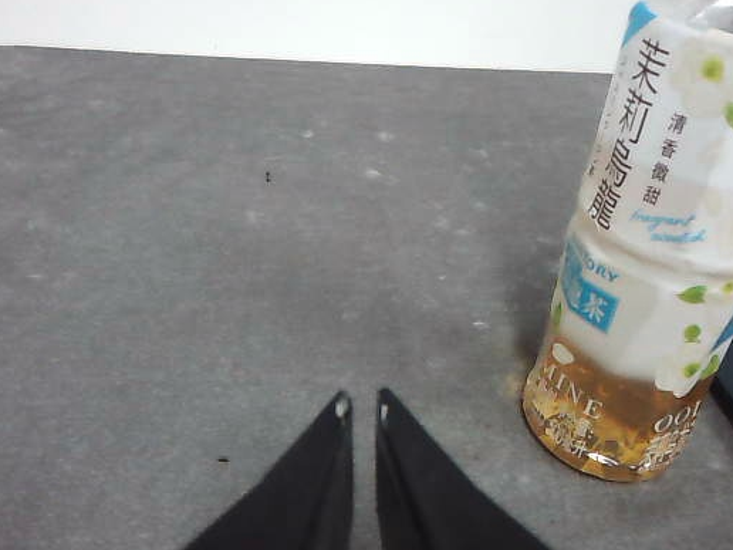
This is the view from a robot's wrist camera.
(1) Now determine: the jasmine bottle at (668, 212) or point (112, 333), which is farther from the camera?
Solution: Point (112, 333)
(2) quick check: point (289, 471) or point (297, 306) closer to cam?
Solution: Point (289, 471)
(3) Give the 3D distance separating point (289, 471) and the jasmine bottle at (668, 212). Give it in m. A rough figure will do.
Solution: 0.15 meters
